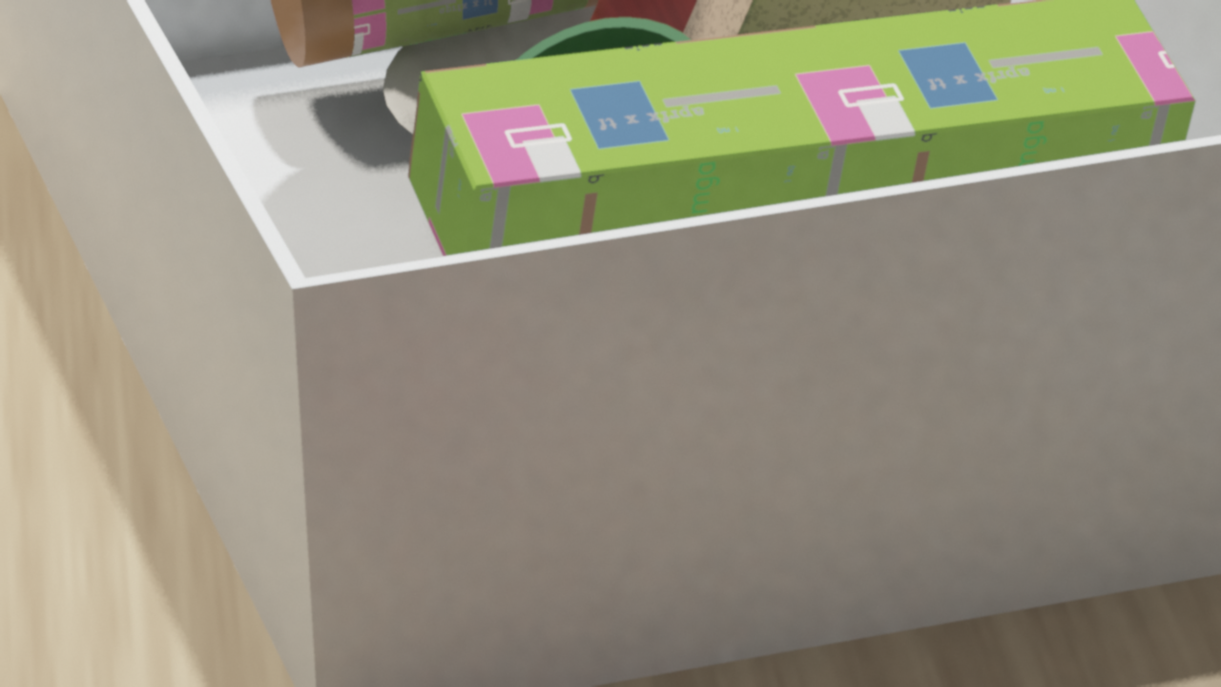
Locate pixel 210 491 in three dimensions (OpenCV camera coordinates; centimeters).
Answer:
(-10.3, 3.8, 135.4)

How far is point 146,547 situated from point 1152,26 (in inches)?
13.16

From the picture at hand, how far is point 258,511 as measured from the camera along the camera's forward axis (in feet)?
4.241

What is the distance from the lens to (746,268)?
124.0cm

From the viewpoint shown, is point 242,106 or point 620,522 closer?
point 620,522

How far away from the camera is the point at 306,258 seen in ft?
4.879

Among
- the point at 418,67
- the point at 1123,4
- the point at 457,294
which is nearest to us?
the point at 457,294

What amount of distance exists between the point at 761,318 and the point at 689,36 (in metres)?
0.180

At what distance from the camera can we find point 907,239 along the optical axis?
1249 mm

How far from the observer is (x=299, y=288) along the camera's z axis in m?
1.207

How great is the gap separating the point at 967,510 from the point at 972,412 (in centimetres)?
2.7

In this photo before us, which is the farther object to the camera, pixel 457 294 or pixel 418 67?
pixel 418 67

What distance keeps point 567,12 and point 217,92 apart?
10.9 centimetres

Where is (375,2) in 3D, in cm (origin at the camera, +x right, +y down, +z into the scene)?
(-6.9, -10.0, 153.4)

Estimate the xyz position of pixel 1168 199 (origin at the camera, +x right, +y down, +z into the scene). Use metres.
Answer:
(0.135, -0.035, 1.266)

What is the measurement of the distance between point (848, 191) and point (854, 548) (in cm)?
8.8

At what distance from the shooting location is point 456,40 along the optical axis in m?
1.576

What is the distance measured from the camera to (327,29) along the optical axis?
5.033 feet

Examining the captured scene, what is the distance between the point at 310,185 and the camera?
153.0 centimetres

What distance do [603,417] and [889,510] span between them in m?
0.082

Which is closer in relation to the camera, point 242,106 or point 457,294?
point 457,294

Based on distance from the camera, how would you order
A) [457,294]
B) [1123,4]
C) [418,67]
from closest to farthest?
[457,294] → [1123,4] → [418,67]

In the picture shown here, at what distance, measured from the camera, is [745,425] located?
1.259 meters
